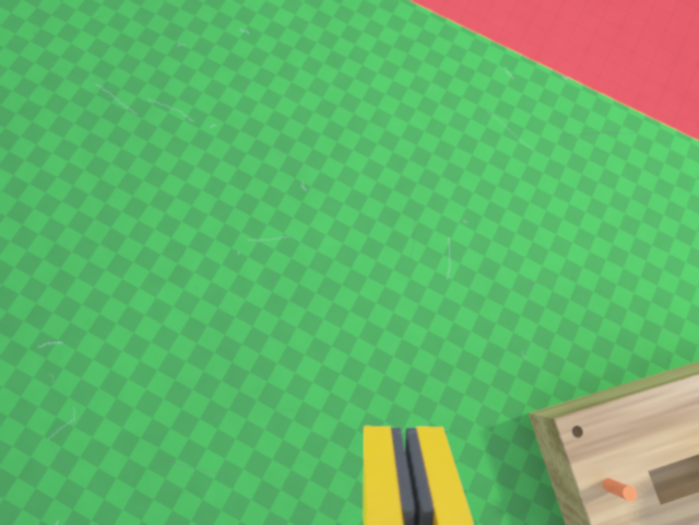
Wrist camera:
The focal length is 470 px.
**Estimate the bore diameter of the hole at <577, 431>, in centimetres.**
0.5

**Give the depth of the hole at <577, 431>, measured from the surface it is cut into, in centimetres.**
0.4

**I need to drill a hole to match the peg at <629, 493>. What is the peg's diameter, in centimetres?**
0.6

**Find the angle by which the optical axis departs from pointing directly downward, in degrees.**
13

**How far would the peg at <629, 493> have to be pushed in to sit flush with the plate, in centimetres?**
1.5

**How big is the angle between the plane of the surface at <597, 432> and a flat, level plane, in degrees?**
0

